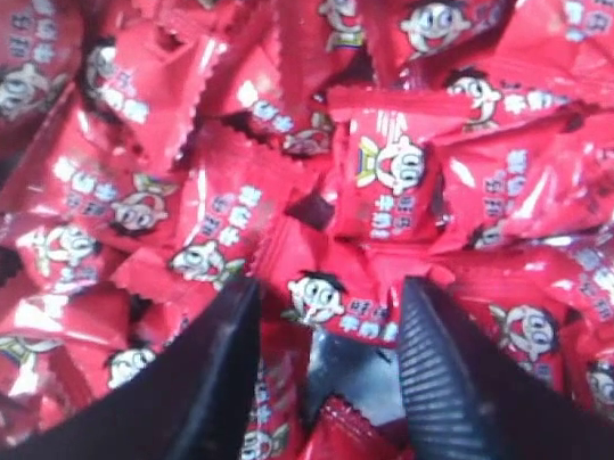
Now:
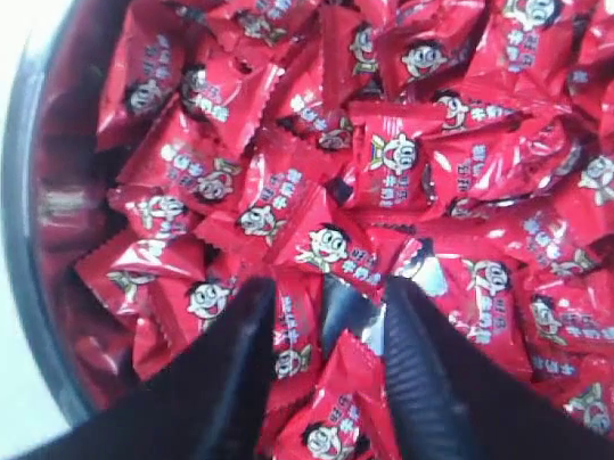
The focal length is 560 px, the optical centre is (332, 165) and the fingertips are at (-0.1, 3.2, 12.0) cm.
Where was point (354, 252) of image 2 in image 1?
[354, 305]
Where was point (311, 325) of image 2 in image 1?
[289, 399]
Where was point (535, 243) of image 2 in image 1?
[594, 283]
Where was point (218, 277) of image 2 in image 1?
[149, 338]
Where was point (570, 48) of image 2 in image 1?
out of view
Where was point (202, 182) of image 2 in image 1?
[119, 208]
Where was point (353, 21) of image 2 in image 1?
out of view
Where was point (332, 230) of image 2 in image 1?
[316, 279]
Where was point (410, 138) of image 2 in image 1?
[416, 142]
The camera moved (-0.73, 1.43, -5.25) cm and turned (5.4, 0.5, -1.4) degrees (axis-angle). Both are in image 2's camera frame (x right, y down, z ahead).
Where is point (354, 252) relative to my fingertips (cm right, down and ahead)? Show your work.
Same point in image 1: (354, 305)
Lens distortion: small
Corrected for the turn = (354, 305) rotated by (-5.4, -0.5, 1.4) degrees = (345, 363)
Disparity in y = 363 − 252 = 111 px
Pixels from centre = 363 − 165 = 198 px
Depth = (focal length × move down − pixels from centre × move ahead) / disparity = (560 × 1.43 − 198 × (-5.25)) / 111 = (800.8 − (-1039.5)) / 111 = 1840.3 / 111 = 16.6 cm
Right of the camera = (x − centre x) × depth / focal length = (354 − 332) × 16.6 / 560 = 0.7 cm
Down from the camera = (y − centre y) × depth / focal length = (252 − 165) × 16.6 / 560 = 2.6 cm
Offset = (right, down, depth) − fingertips = (0.7, 2.6, 16.6) − (-0.1, 3.2, 12.0) = (0.8, -0.6, 4.6) cm
Would the fingertips close on that exact spot? no
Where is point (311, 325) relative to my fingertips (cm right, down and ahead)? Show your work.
Same point in image 1: (289, 399)
Lens distortion: small
Corrected for the turn = (289, 399) rotated by (-5.4, -0.5, 1.4) degrees = (275, 463)
Disparity in y = 463 − 325 = 138 px
Pixels from centre = 463 − 165 = 298 px
Depth = (focal length × move down − pixels from centre × move ahead) / disparity = (560 × 1.43 − 298 × (-5.25)) / 138 = (800.8 − (-1564.5)) / 138 = 2365.3 / 138 = 17.1 cm
Right of the camera = (x − centre x) × depth / focal length = (311 − 332) × 17.1 / 560 = -0.6 cm
Down from the camera = (y − centre y) × depth / focal length = (325 − 165) × 17.1 / 560 = 4.9 cm
Offset = (right, down, depth) − fingertips = (-0.6, 4.9, 17.1) − (-0.1, 3.2, 12.0) = (-0.5, 1.7, 5.1) cm
Would the fingertips close on that exact spot? no
